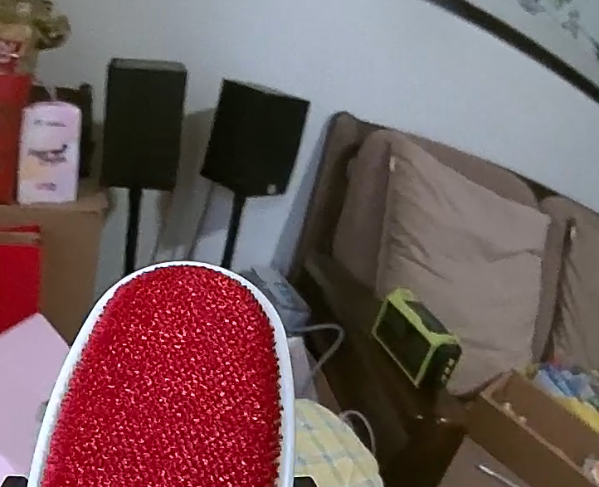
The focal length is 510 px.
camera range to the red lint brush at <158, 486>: 89 mm
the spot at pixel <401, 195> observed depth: 1115 mm
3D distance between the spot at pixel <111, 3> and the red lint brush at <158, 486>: 1132 mm
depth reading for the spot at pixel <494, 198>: 1224 mm
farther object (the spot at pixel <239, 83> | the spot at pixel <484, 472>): the spot at pixel <239, 83>
